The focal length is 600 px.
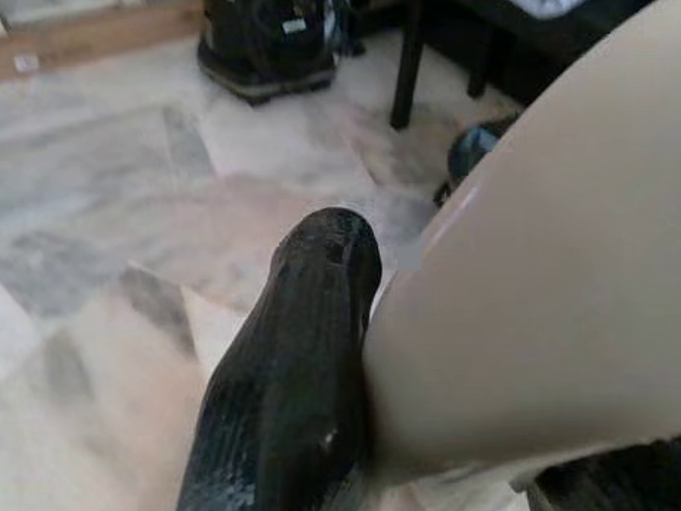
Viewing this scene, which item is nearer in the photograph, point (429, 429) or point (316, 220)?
point (429, 429)

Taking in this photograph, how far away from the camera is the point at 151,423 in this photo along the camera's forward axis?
2.801 ft

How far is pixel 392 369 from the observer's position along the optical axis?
0.217 feet

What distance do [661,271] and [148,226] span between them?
3.628 feet

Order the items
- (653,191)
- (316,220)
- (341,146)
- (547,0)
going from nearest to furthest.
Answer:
(653,191)
(316,220)
(547,0)
(341,146)

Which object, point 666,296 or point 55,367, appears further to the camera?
point 55,367

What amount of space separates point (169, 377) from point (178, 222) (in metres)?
0.32

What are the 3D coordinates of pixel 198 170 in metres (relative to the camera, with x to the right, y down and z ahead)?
(-0.291, -0.175, 1.208)

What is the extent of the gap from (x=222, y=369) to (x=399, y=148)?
1271mm

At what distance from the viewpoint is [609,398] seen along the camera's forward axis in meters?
0.07

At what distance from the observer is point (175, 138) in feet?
4.17

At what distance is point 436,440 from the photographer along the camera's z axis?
0.07 meters

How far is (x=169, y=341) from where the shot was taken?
36.92 inches

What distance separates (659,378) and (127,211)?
114.0 centimetres

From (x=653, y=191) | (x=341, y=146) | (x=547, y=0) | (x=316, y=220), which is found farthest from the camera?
(x=341, y=146)

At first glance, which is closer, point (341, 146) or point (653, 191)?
point (653, 191)

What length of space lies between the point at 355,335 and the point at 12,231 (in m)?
1.16

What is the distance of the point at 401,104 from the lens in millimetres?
1300

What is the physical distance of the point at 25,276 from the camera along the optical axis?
99.9 cm

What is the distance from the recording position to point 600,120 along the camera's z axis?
65 mm

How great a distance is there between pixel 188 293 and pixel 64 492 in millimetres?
341

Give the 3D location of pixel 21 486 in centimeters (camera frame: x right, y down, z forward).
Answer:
(-41.6, 30.0, 78.8)

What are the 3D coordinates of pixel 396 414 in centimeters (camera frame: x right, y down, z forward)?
(0.6, 1.7, 6.7)
